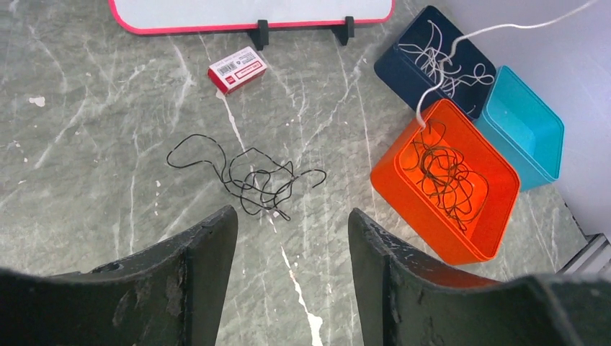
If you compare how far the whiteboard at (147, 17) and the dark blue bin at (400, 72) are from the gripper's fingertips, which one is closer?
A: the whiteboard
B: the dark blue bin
A
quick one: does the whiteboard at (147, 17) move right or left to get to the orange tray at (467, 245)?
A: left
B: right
B
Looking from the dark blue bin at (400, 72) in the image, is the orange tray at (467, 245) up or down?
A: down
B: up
A
